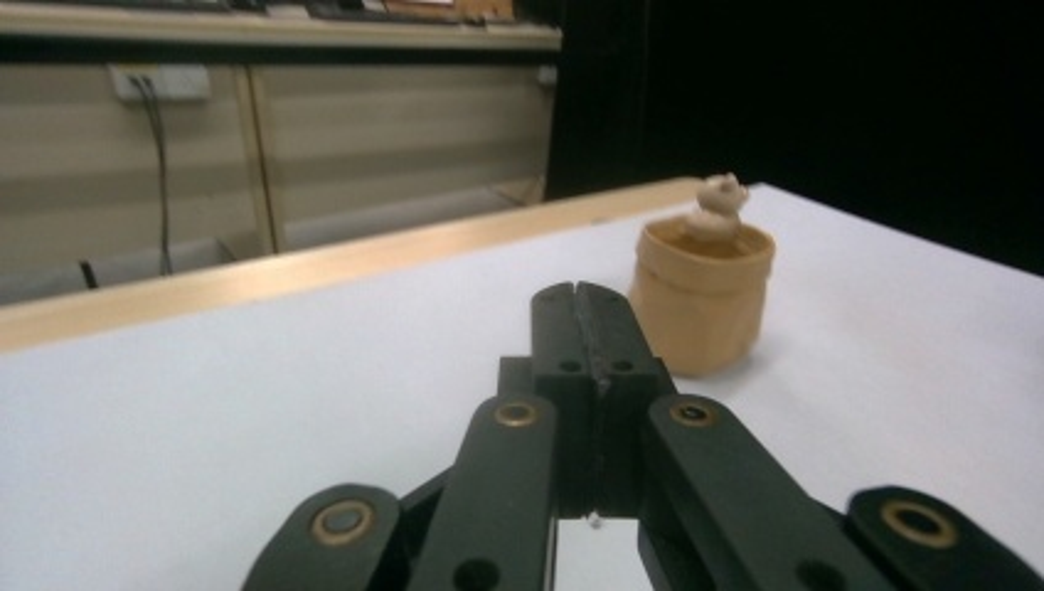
> What's the actual width across the cup, in inches? Just the number.
2.9
